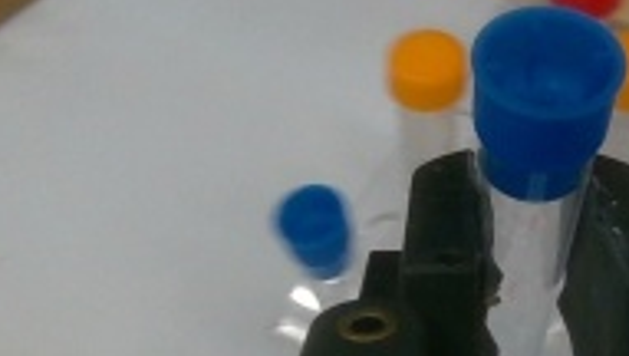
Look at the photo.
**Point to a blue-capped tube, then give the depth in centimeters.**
545,136, 7 centimetres

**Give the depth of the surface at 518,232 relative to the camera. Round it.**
8 centimetres.

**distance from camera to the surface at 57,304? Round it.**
29 centimetres.

